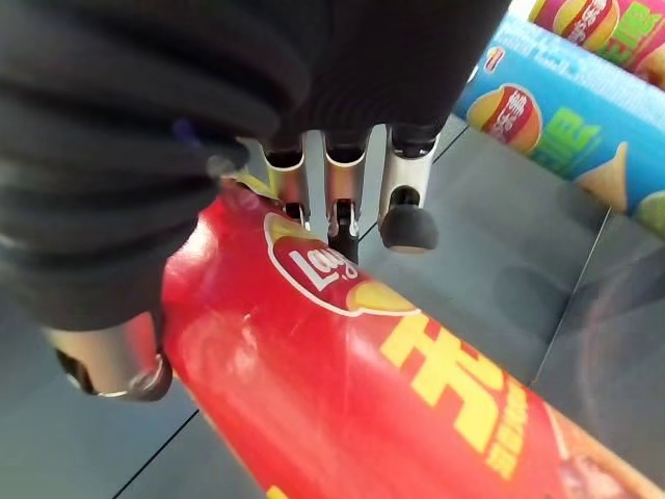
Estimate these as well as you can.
The camera sees the spot at pixel <180, 336> at a depth of 91 mm.
From the lens, the spot at pixel <491, 474> is about 65 mm away.
The depth of the spot at pixel <37, 439> is 255 mm.
Of the spot at pixel <647, 212> and the spot at pixel <173, 294>, the more distant from the viewpoint is the spot at pixel <647, 212>.
